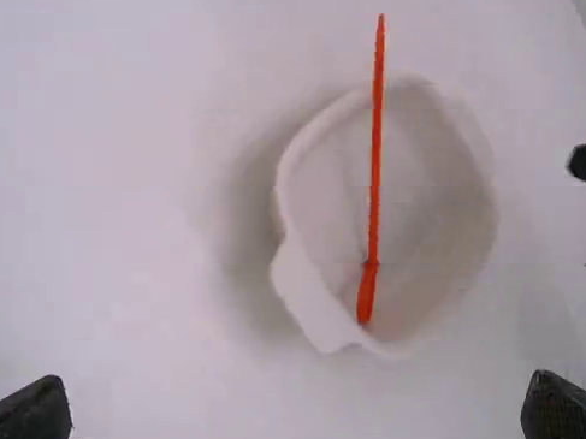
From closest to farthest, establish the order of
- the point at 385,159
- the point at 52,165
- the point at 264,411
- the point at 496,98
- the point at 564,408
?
the point at 564,408, the point at 52,165, the point at 264,411, the point at 385,159, the point at 496,98

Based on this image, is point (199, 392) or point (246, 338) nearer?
point (199, 392)

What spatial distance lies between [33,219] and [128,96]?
81mm

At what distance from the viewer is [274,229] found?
0.280 metres

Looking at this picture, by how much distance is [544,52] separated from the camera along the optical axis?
1.948ft

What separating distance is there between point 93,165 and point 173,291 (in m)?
0.073

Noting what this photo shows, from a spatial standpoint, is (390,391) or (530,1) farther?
(530,1)

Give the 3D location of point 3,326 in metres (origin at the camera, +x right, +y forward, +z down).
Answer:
(-0.118, 0.190, 0.044)

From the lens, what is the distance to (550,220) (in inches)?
19.33

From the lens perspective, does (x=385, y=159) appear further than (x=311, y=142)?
Yes

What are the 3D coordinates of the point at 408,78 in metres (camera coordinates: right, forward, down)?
(0.080, 0.327, -0.098)

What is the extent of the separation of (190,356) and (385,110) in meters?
0.218

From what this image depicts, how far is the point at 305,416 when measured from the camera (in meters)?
0.262

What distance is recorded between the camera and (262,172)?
11.30 inches

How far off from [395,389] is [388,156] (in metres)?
0.166

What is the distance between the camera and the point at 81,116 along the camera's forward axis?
23.1cm

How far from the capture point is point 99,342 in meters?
0.210

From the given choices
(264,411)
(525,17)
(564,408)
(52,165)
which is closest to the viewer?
(564,408)

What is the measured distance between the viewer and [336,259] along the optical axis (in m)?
0.300

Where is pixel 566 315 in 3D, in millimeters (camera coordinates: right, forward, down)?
(272, 461, 96)

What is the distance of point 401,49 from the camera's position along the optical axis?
406mm

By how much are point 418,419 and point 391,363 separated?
0.141 ft

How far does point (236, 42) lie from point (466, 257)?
21.6 cm
